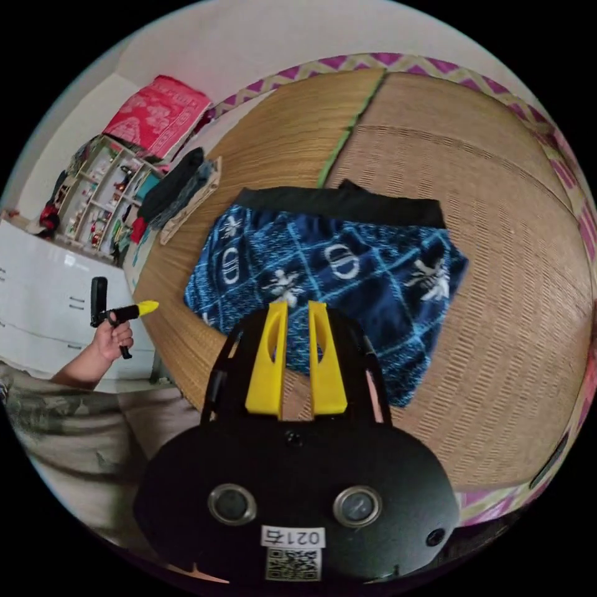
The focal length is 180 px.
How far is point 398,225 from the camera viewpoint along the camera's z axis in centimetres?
24.3

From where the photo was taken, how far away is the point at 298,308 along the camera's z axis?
0.920ft

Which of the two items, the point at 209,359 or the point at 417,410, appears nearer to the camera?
the point at 417,410

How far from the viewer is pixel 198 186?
495 mm

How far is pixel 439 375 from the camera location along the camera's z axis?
0.624 feet

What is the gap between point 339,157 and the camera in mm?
332

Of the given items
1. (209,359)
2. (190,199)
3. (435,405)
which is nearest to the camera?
(435,405)

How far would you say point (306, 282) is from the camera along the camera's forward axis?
283 millimetres

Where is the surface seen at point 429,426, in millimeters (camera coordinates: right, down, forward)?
(183, 175, 176)

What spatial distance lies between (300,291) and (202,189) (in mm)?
582

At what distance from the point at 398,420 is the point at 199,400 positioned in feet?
1.392

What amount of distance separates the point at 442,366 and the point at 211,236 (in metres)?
0.555

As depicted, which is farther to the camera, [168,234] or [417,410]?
[168,234]

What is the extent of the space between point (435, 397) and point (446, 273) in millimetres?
173

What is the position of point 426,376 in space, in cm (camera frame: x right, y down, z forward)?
(17.3, 10.0, 19.7)

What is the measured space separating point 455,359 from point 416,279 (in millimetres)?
128

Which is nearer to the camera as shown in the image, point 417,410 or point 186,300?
point 417,410

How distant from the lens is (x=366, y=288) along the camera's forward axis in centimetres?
24.2

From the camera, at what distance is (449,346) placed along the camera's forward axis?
0.630 ft

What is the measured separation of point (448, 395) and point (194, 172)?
860mm

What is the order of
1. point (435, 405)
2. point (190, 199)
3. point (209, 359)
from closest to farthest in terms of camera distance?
point (435, 405)
point (209, 359)
point (190, 199)

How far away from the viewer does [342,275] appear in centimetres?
26.1

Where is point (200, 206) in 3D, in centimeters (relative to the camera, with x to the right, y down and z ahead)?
(-37.2, -35.7, 53.4)
